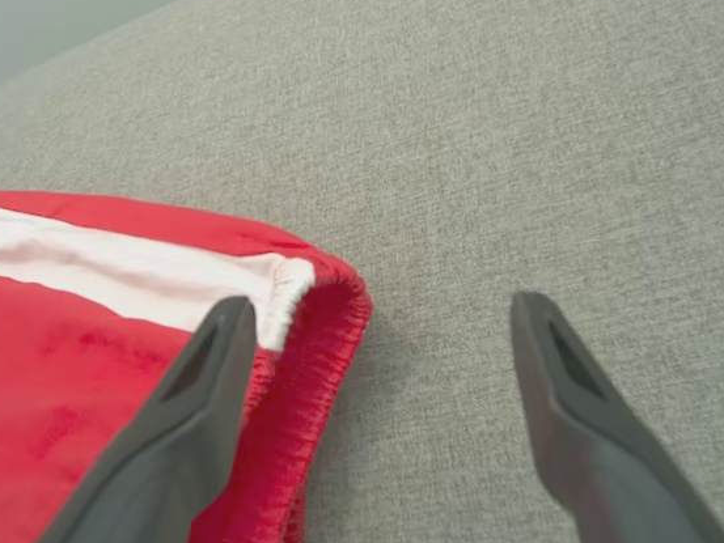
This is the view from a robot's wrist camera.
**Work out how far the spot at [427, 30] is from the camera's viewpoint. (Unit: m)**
0.266 meters

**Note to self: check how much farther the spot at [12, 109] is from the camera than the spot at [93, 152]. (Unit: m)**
0.090 meters

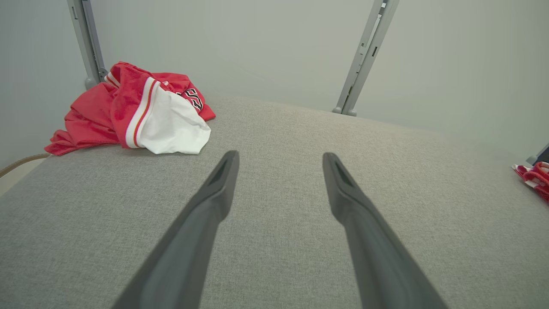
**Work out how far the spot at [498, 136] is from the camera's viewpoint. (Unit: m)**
0.949 meters

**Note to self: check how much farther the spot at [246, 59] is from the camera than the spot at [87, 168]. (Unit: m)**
0.538 meters

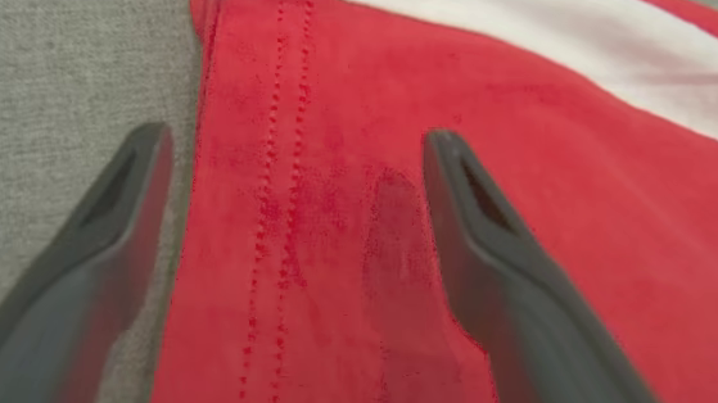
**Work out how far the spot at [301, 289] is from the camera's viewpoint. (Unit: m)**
0.115 meters

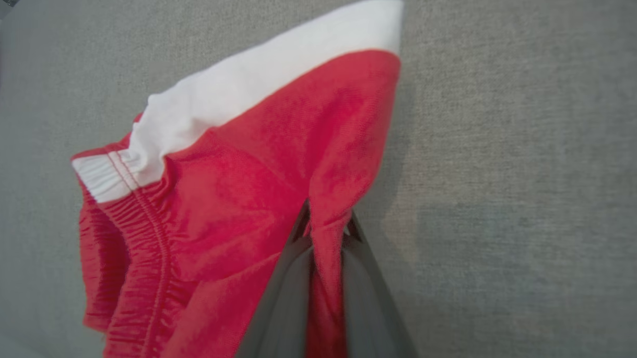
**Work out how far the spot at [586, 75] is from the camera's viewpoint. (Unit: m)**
0.095 meters

